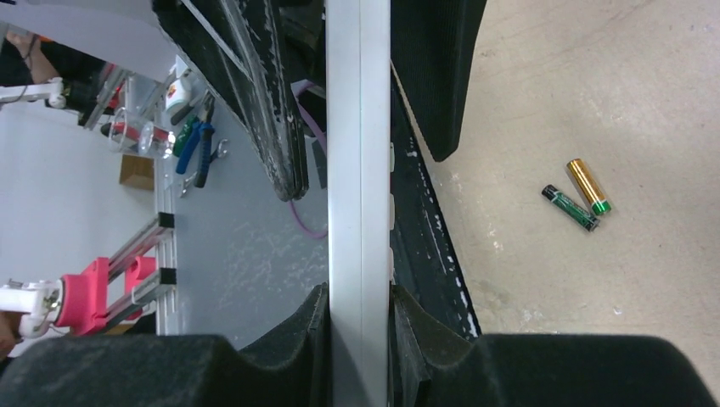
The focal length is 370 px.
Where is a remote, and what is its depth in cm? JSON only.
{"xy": [357, 170], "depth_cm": 10.6}
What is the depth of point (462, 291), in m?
0.310
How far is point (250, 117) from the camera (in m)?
0.115
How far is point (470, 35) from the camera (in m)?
0.120
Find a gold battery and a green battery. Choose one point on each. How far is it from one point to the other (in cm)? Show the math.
Gold battery: at (588, 187), depth ≈ 25.4 cm
Green battery: at (571, 209), depth ≈ 26.0 cm
Gap in the image plane ≈ 1.7 cm
Depth gap = 26.0 − 25.4 = 0.6 cm
Straight-line distance = √(gap in the image plane² + depth gap²) = √(1.7² + 0.6²) = 1.8 cm
